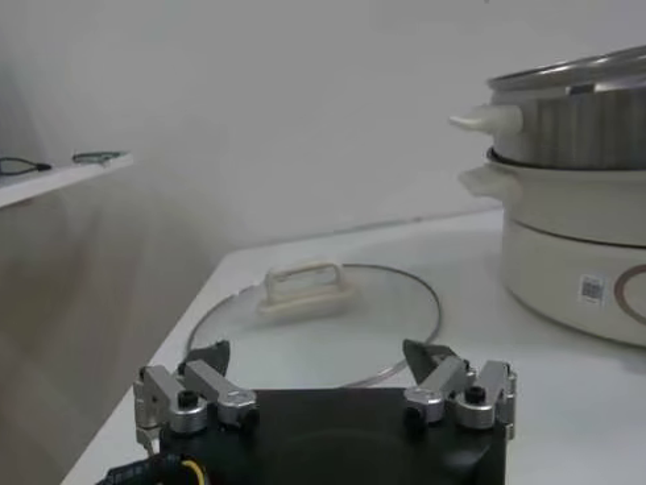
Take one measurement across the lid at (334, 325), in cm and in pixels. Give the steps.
Real span ≈ 28.6 cm
Opposite edges: (198, 325), (439, 325)
Span in the image = 439 - 198 = 241 px
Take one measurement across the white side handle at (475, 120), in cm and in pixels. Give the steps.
Real span ≈ 6.1 cm
Opposite edges: (450, 120), (522, 120)
Span in the image = 522 - 450 = 72 px
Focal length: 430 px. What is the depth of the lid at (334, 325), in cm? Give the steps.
Depth = focal length · real span / span in the image = 430 · 28.6 / 241 = 51.0 cm
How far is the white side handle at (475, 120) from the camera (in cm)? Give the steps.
Depth = focal length · real span / span in the image = 430 · 6.1 / 72 = 36.4 cm
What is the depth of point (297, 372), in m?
0.410
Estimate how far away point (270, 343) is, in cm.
46.8
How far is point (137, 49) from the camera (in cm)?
73.0
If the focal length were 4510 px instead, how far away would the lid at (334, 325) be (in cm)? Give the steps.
Depth = focal length · real span / span in the image = 4510 · 28.6 / 241 = 535.2 cm
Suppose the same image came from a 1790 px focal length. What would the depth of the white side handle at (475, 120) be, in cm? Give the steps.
Depth = focal length · real span / span in the image = 1790 · 6.1 / 72 = 151.7 cm
